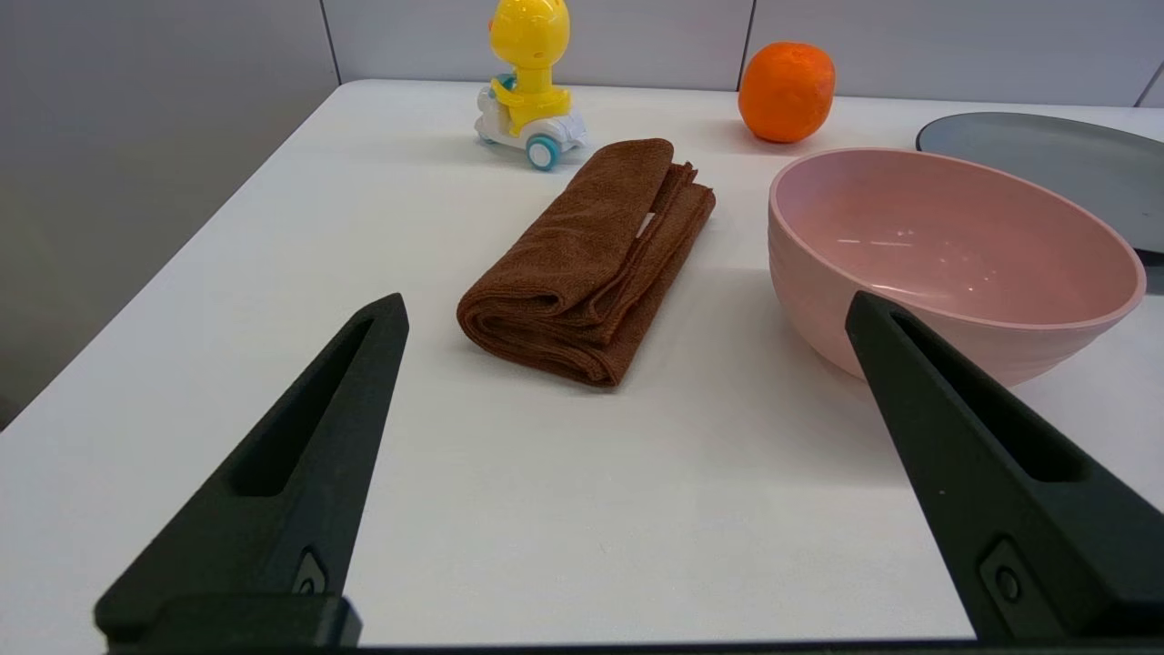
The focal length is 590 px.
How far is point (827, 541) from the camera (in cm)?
22.1
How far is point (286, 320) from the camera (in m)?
0.31
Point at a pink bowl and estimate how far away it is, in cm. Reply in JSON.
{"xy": [919, 228], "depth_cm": 31.7}
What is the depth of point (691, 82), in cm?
58.5
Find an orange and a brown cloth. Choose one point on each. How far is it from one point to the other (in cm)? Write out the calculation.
Orange: at (789, 75), depth ≈ 44.4 cm
Brown cloth: at (556, 310), depth ≈ 26.0 cm
Gap across the image ≈ 25.0 cm
Depth gap = 44.4 - 26.0 = 18.4 cm
Straight-line distance = √(gap across the image² + depth gap²) = √(25.0² + 18.4²) = 31.0 cm
